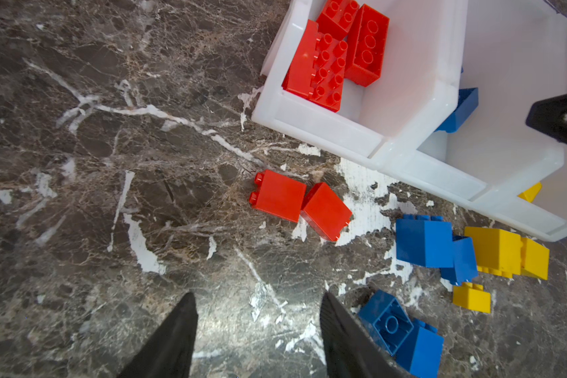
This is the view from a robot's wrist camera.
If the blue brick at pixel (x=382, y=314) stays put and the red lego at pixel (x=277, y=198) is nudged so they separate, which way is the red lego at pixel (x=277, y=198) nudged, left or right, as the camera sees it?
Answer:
Left
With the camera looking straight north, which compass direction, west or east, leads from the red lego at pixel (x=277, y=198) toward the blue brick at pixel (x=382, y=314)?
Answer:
East
